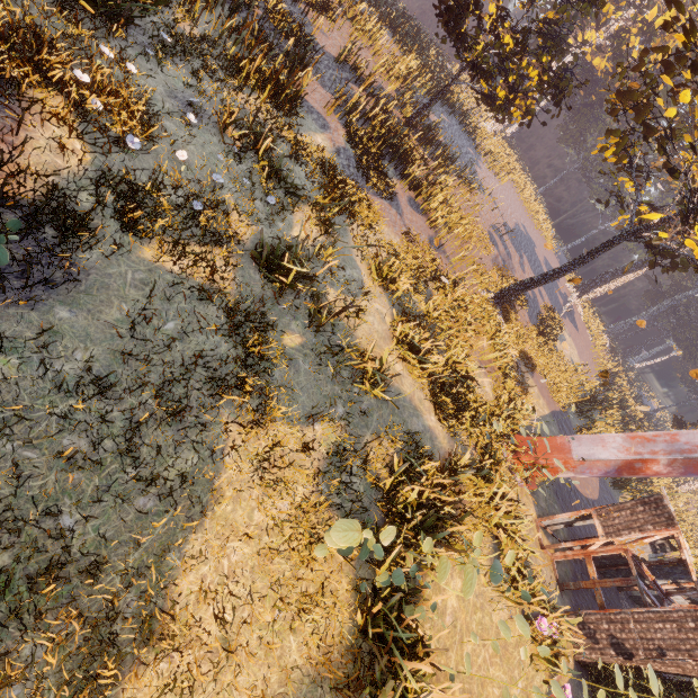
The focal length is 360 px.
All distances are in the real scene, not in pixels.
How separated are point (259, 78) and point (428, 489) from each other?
500 inches

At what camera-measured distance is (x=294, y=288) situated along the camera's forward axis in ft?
27.1

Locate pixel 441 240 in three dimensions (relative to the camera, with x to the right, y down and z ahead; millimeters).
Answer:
(4940, -5781, 19083)

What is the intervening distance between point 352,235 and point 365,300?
3000 mm

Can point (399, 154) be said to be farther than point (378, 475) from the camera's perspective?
Yes

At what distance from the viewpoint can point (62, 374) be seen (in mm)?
5177

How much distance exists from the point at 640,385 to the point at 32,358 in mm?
87495

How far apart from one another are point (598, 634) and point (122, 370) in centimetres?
1398

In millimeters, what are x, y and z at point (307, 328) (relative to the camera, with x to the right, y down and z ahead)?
(-957, -491, 8410)

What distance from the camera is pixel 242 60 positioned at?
12.1m

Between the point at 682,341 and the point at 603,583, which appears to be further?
the point at 682,341

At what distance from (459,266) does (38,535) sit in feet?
56.9

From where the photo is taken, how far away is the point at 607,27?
126 feet

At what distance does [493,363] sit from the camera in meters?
16.1

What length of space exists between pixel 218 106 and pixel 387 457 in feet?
35.1

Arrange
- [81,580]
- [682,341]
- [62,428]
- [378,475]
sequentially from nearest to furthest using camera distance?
[81,580]
[62,428]
[378,475]
[682,341]

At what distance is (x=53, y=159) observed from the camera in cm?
614

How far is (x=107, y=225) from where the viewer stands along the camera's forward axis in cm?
616

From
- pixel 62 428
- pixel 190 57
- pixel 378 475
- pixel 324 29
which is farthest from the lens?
pixel 324 29

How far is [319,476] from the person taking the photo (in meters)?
6.92

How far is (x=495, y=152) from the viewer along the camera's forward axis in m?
37.5

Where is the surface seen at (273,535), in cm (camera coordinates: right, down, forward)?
(-124, 305, 593)

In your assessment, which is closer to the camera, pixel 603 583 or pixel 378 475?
pixel 378 475
